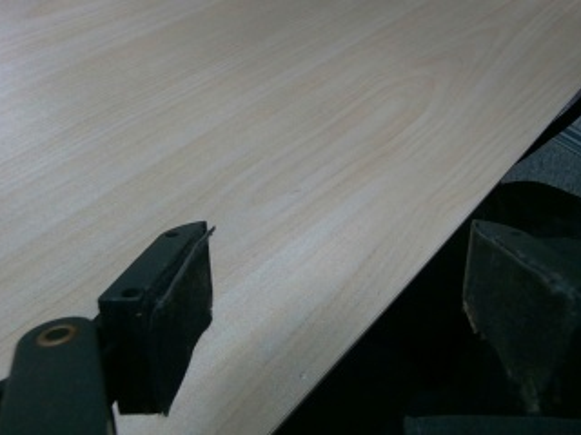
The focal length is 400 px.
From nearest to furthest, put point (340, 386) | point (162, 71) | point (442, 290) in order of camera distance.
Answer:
point (340, 386) < point (442, 290) < point (162, 71)

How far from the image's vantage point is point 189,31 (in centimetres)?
22.4

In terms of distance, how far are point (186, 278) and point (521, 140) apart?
0.184 m

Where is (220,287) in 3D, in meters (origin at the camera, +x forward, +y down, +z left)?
(0.144, 0.025, 0.025)

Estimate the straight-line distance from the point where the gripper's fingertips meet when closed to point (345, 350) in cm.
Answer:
4.4

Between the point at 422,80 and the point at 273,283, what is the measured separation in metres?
0.143

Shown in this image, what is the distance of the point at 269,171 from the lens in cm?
17.3

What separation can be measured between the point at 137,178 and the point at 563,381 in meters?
0.157

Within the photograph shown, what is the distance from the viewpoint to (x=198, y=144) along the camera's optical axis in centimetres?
17.9

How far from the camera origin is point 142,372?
6.8cm

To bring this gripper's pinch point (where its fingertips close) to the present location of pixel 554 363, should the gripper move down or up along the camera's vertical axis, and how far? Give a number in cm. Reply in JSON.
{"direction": "down", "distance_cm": 1.9}

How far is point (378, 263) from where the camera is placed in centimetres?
15.2

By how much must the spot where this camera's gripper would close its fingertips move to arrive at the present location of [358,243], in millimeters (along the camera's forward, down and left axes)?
(43, 3, -12)

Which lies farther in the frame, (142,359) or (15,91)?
(15,91)

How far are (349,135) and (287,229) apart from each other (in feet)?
0.200

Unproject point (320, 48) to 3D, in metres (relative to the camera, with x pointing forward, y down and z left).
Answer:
(0.223, -0.096, -0.017)

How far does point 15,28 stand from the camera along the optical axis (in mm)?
216

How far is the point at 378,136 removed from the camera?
0.188 m

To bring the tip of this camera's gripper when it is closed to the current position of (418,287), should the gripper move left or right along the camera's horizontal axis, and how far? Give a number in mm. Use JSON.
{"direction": "right", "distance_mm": 35}

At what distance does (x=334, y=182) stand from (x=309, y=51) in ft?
0.301

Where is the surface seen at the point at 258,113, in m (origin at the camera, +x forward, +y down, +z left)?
(0.192, -0.050, 0.015)

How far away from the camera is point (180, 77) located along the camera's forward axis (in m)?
0.203

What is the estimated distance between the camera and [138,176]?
0.551 feet

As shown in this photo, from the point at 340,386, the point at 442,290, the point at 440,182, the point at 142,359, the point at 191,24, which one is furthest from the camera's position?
the point at 191,24

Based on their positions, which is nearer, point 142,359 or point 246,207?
point 142,359

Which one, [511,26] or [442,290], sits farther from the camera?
[511,26]

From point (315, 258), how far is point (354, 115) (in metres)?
0.083
